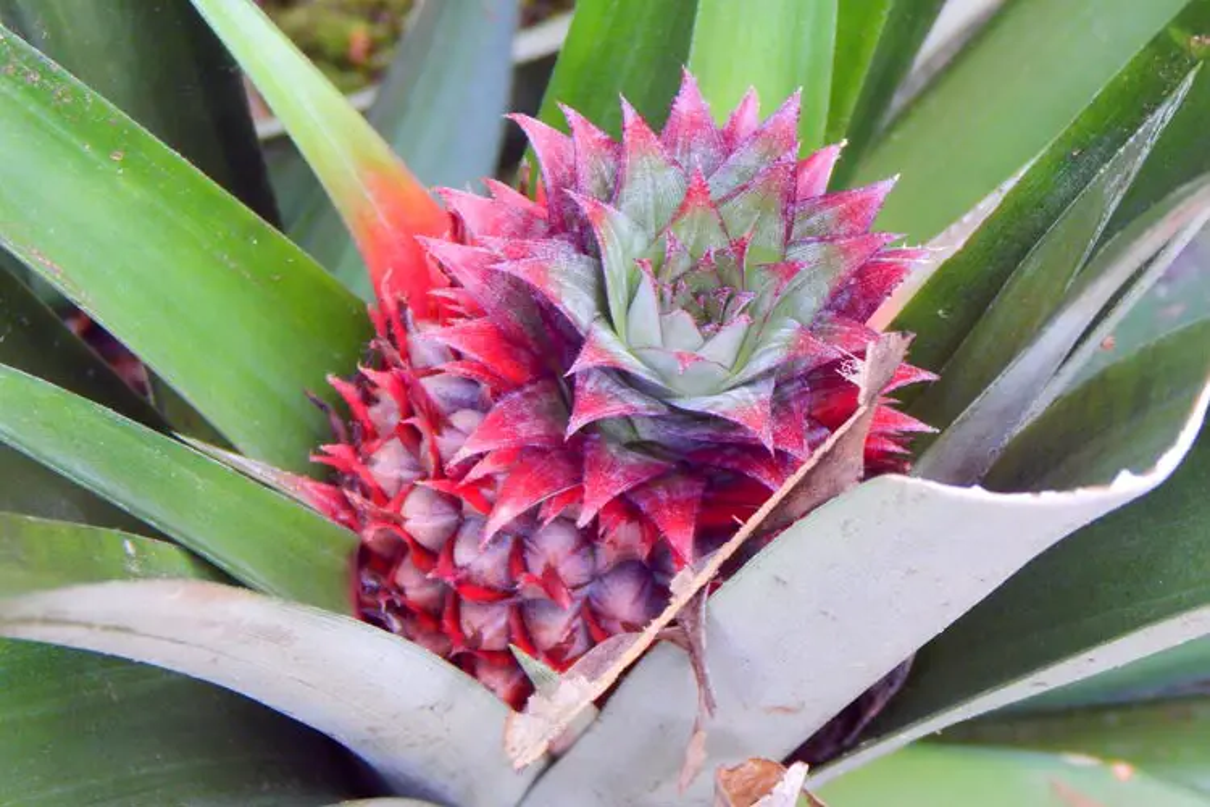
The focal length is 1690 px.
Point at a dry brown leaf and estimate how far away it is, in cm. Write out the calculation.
Location: (692, 580)
Opposite edges: (512, 761), (905, 354)
Span in pixels = √((905 - 512)² + (761 - 354)²) = 566 px
Actual span ≈ 10.5 cm
Depth = focal length × actual span / span in pixels = 1690 × 10.5 / 566 = 31.4 cm
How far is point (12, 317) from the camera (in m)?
0.43
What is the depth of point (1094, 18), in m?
0.45
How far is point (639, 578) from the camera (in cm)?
37.6
